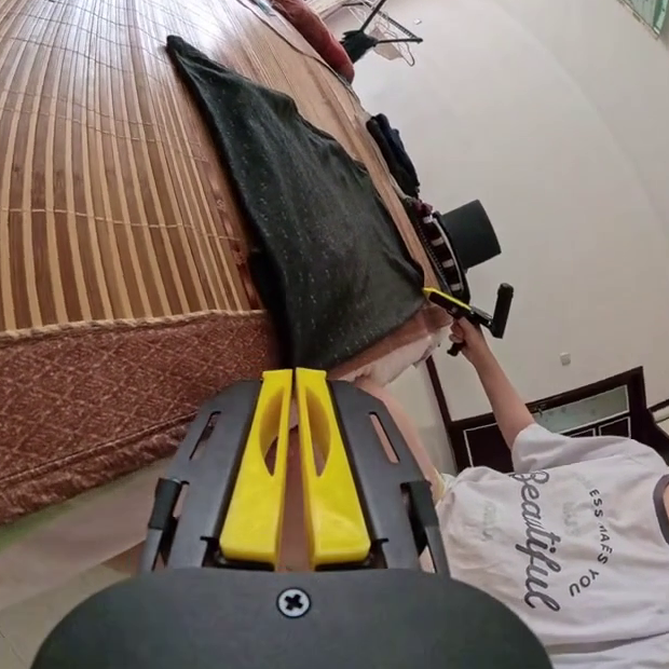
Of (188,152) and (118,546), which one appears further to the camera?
(188,152)

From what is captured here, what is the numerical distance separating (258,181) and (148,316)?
26.0cm

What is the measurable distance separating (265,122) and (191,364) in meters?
0.47

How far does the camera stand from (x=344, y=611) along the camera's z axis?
40mm

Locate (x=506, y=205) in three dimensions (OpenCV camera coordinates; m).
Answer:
(2.033, -1.529, 3.149)

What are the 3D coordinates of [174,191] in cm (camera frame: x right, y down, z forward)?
(-14.8, -14.3, 25.1)

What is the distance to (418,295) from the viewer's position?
37.00 inches

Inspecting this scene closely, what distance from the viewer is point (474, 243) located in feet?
9.33

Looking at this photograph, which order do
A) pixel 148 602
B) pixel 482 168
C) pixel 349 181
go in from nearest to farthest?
pixel 148 602
pixel 349 181
pixel 482 168

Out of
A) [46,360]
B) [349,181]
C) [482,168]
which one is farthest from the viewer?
[482,168]

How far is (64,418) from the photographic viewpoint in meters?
0.12

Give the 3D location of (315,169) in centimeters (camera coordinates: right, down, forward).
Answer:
(-3.1, -34.0, 58.3)

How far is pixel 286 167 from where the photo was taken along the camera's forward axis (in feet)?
1.50

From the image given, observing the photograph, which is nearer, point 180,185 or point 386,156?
point 180,185

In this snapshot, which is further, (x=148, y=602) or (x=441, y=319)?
(x=441, y=319)

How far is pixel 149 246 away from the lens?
0.689ft

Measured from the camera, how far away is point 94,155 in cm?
18.0

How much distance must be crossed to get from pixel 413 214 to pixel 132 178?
143.0 centimetres

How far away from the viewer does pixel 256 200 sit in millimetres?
354

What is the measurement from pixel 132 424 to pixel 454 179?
4078 mm

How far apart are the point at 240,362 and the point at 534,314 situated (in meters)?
3.88

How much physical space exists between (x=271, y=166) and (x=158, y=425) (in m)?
0.38

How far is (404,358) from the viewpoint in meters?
0.80
